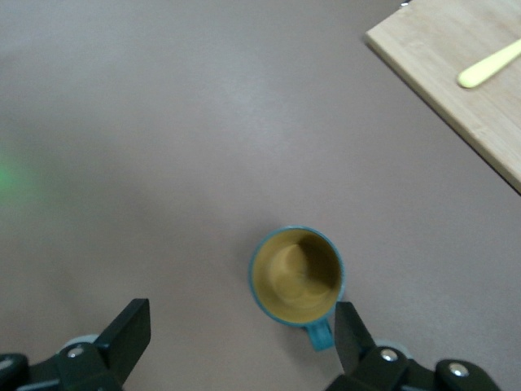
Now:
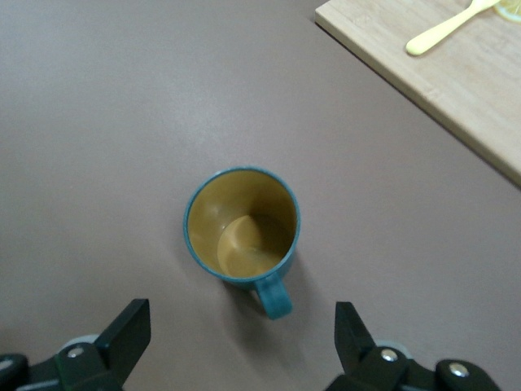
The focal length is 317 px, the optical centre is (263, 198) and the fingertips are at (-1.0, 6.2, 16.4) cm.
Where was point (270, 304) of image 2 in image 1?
[317, 343]
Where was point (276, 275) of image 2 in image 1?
[323, 321]
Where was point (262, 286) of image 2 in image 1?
[312, 330]
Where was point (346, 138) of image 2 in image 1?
[390, 172]
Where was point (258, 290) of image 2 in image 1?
[308, 332]
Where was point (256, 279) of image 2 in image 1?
[307, 326]
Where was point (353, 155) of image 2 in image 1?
[396, 189]
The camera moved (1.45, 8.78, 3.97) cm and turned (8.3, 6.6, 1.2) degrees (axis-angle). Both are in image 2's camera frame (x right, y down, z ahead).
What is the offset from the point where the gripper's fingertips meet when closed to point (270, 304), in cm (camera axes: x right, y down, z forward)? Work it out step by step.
Same point in image 1: (317, 343)
Lens distortion: small
With the camera's turn undone = (317, 343) rotated by (-8.3, -6.6, -1.2) degrees = (287, 399)
Parallax in y = 399 - 304 = 95 px
Pixels from centre = 399 - 198 = 201 px
Depth = (focal length × move down - pixels from centre × move ahead) / parallax = (317 × 8.78 - 201 × 3.97) / 95 = (2783.26 - 797.97) / 95 = 1985.29 / 95 = 20.9 cm
Right of the camera = (x - centre x) × depth / focal length = (270 - 263) × 20.9 / 317 = 0.5 cm
Down from the camera = (y - centre y) × depth / focal length = (304 - 198) × 20.9 / 317 = 7.0 cm
From the fingertips = (right, down, depth) - fingertips = (0.5, 7.0, 20.9) - (-1.0, 6.2, 16.4) = (1.5, 0.8, 4.5) cm
Would the fingertips close on that exact spot? no
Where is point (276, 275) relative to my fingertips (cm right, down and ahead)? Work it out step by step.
Same point in image 1: (323, 321)
Lens distortion: small
With the camera's turn undone = (323, 321) rotated by (-8.3, -6.6, -1.2) degrees = (292, 374)
Parallax in y = 374 - 275 = 99 px
Pixels from centre = 374 - 198 = 176 px
Depth = (focal length × move down - pixels from centre × move ahead) / parallax = (317 × 8.78 - 176 × 3.97) / 99 = (2783.26 - 698.72) / 99 = 2084.54 / 99 = 21.1 cm
Right of the camera = (x - centre x) × depth / focal length = (276 - 263) × 21.1 / 317 = 0.9 cm
Down from the camera = (y - centre y) × depth / focal length = (275 - 198) × 21.1 / 317 = 5.1 cm
From the fingertips = (right, down, depth) - fingertips = (0.9, 5.1, 21.1) - (-1.0, 6.2, 16.4) = (1.9, -1.1, 4.7) cm
Would the fingertips close on that exact spot? no
